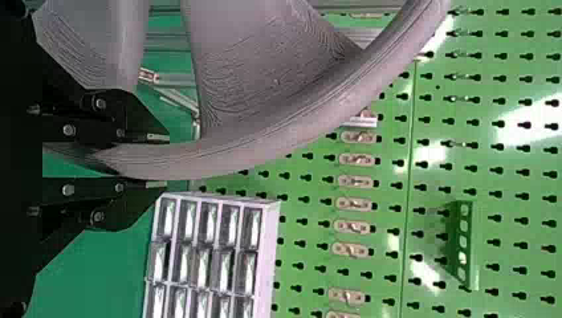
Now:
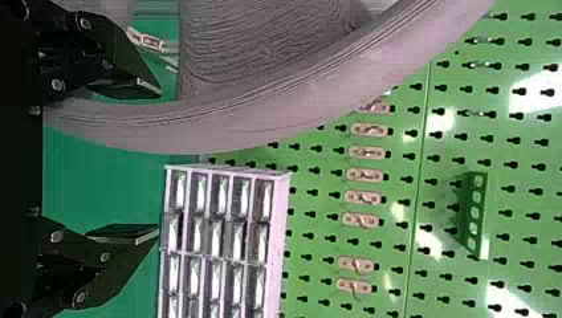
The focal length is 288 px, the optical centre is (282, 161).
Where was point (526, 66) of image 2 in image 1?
[503, 101]
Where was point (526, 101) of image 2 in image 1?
[505, 133]
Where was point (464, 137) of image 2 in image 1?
[449, 166]
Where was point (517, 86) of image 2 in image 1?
[496, 119]
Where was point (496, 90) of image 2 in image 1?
[476, 122]
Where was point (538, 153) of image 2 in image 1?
[521, 182]
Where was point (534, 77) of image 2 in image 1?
[511, 111]
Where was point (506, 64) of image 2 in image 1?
[485, 98]
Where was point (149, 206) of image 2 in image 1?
[136, 233]
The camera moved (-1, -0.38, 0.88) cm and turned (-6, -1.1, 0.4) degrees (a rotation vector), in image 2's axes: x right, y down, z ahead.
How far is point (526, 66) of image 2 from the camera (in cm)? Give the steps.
In image 1: (503, 101)
Lens distortion: small
Corrected for the turn = (503, 101) rotated by (6, 1.1, -0.4) degrees = (518, 66)
Disparity in x = 518 - 526 = -8 px, too small to triangulate
Depth ~ 57.2 cm
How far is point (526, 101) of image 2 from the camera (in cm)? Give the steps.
In image 1: (505, 133)
Lens distortion: small
Corrected for the turn = (505, 133) rotated by (6, 1.1, -0.4) degrees = (517, 100)
Disparity in x = 517 - 526 = -9 px, too small to triangulate
Depth ~ 56.8 cm
